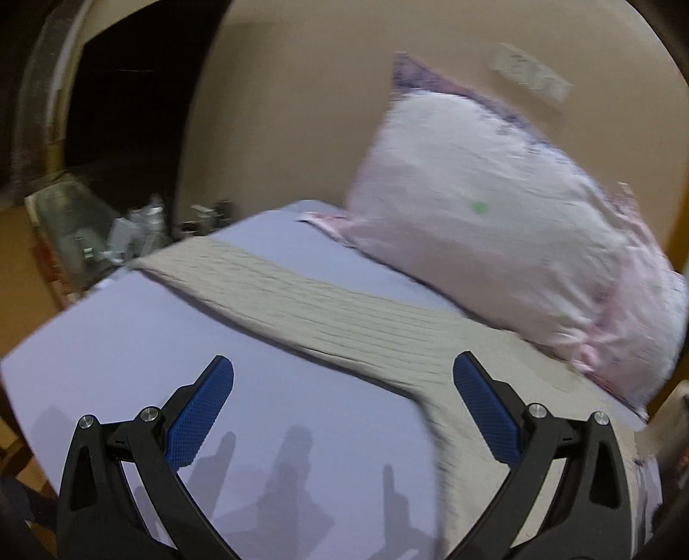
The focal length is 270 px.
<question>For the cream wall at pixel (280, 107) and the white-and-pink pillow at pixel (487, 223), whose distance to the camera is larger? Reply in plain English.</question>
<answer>The cream wall is the more distant one.</answer>
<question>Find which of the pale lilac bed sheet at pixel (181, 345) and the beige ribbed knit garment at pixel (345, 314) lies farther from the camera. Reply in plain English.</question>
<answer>The beige ribbed knit garment is deeper.</answer>
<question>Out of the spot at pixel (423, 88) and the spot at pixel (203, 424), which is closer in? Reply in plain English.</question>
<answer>The spot at pixel (203, 424) is the nearer one.</answer>
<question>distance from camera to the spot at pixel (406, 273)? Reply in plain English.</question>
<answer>I'd estimate 348 mm.</answer>
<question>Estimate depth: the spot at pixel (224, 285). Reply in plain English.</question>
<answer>About 222 mm from the camera.</answer>
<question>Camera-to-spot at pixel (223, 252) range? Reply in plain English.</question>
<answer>That's 261 mm.</answer>
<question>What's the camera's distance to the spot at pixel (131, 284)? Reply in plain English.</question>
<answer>Estimated at 183 mm.</answer>
